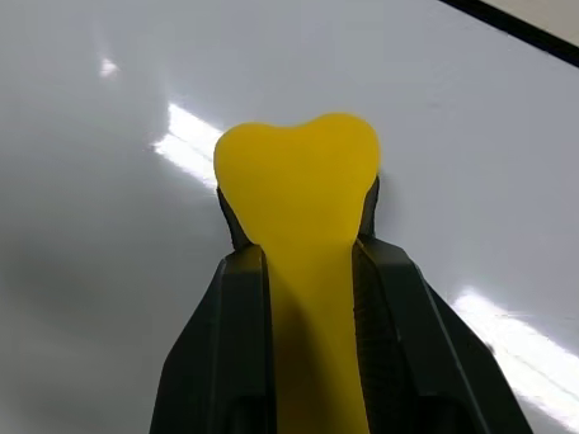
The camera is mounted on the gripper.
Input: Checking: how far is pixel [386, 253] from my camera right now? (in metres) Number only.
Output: 0.087
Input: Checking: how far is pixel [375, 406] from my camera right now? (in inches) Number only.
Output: 3.1
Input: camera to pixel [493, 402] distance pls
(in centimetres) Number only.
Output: 6.3
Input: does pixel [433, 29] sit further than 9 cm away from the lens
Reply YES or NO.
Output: YES
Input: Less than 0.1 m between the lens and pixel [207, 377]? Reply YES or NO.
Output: YES
